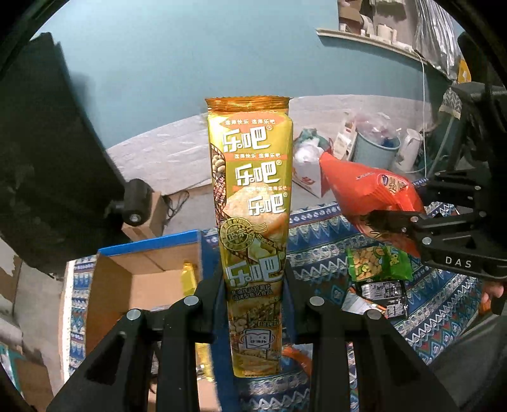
Query: Moving sideways at a steady speed, the dark packet @ x=383, y=292 would exit the picture quickest by heading which way, left or right?
Result: Right
Query: Rebuilding this photo as paper cutout layers, should the dark packet @ x=383, y=292 be placed behind the tall gold snack pack @ x=252, y=222?
Result: Yes
Query: Moving straight from the camera at a steady speed, which of the dark packet @ x=383, y=292 or the tall gold snack pack @ x=252, y=222 would be reached later?
Result: The dark packet
Query: Suppose the frame were flipped horizontally; would the tall gold snack pack @ x=252, y=222 then be rightward of the dark packet @ x=383, y=292?
Result: Yes
